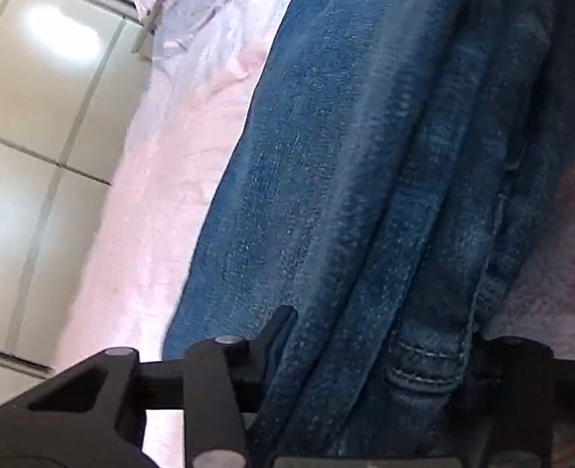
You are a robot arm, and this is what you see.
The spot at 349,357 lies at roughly 103 mm from the camera.
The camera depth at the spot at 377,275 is 103 mm.
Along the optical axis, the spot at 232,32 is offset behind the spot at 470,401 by 665 mm.
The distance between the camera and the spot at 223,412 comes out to 83 mm.
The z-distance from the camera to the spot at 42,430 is 73 mm.
